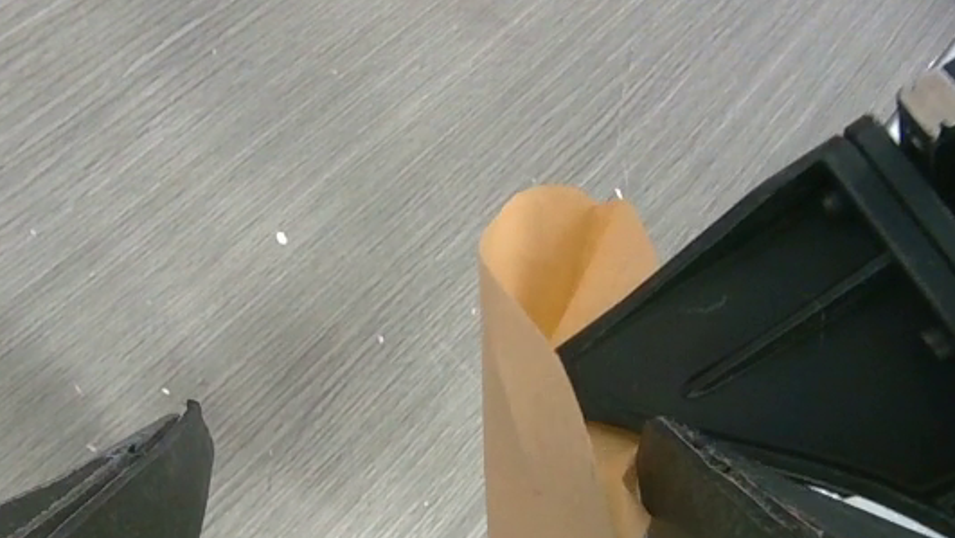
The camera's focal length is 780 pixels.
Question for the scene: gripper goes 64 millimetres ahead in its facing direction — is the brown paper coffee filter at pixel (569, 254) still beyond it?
No
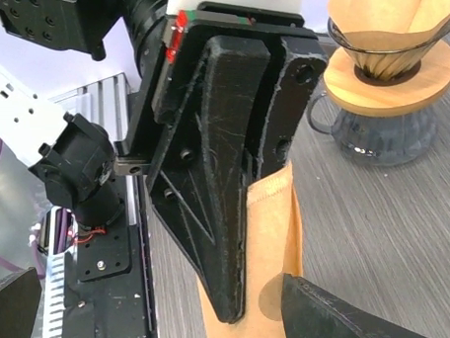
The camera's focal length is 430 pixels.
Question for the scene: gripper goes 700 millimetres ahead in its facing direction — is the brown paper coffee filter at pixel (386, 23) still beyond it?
No
